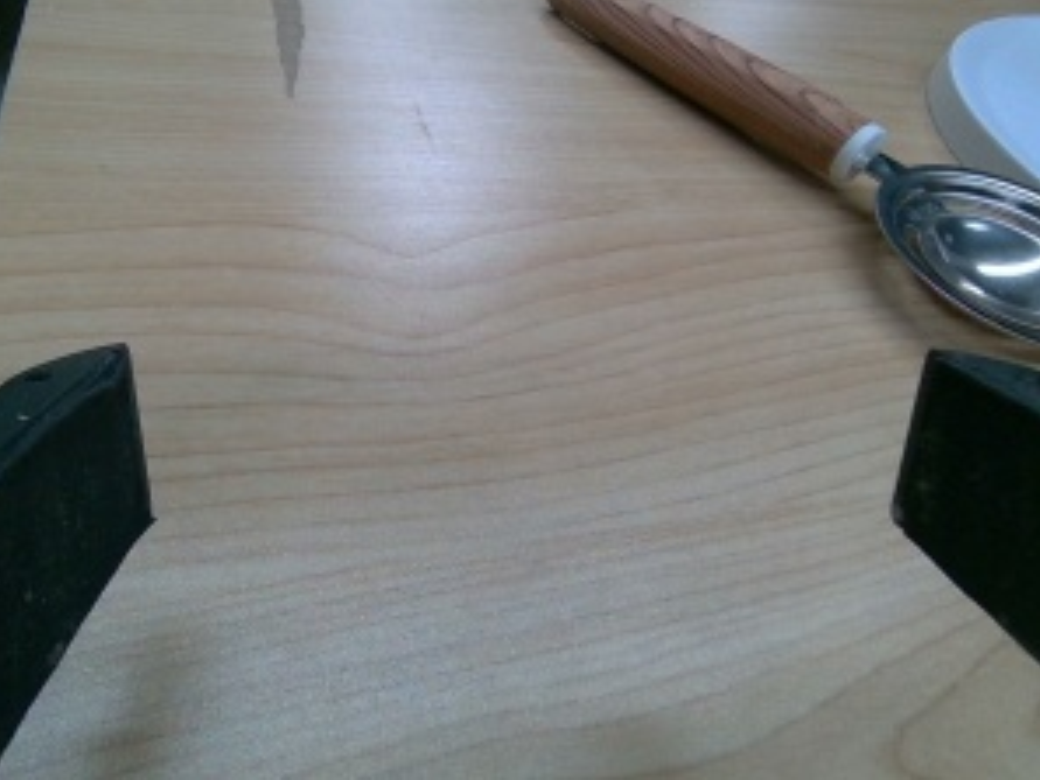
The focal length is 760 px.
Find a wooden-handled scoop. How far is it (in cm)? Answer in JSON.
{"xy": [800, 124], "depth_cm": 21.0}
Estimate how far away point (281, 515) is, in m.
0.126
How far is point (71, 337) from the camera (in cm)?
14.3
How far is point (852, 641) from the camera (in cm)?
12.6
